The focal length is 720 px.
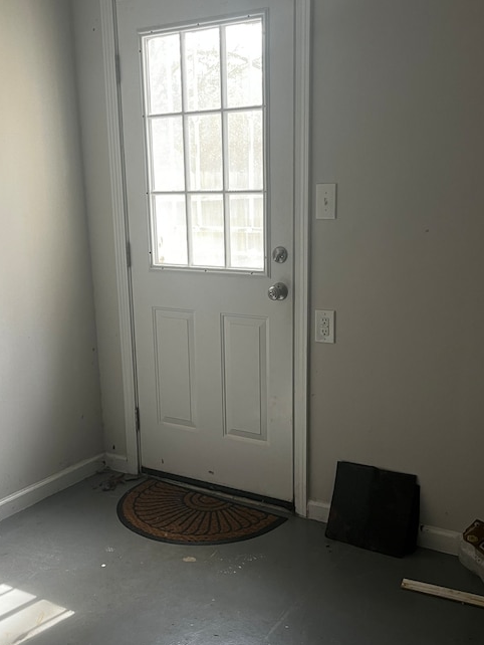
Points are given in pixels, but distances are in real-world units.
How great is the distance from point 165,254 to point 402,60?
1234 millimetres

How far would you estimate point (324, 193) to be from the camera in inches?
107

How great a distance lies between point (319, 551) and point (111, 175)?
1.83 m

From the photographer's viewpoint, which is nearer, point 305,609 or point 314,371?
point 305,609

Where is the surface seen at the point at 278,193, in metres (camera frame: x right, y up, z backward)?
(0.14, 0.50, -2.81)

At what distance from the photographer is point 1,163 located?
9.56 feet

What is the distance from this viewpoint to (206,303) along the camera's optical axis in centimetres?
309

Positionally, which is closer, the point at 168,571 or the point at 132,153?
the point at 168,571

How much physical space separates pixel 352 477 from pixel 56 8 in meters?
2.32

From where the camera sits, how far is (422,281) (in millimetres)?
2592

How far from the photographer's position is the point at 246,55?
2.81 m

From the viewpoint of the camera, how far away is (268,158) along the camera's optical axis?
9.21 feet

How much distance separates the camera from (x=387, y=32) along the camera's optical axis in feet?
8.29

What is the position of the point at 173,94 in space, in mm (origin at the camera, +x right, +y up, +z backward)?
(-283, 928, -2988)

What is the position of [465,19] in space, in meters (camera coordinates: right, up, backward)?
(0.71, 0.97, -2.40)

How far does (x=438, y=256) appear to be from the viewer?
2.55 metres

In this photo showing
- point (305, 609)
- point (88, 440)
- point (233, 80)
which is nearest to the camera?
point (305, 609)

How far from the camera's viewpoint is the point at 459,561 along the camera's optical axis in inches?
103

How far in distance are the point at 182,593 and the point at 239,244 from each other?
137cm

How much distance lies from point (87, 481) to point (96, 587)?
952mm

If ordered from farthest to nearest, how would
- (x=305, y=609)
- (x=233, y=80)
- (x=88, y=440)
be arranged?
(x=88, y=440)
(x=233, y=80)
(x=305, y=609)

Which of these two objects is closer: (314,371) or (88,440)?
(314,371)

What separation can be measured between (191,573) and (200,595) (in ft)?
0.48
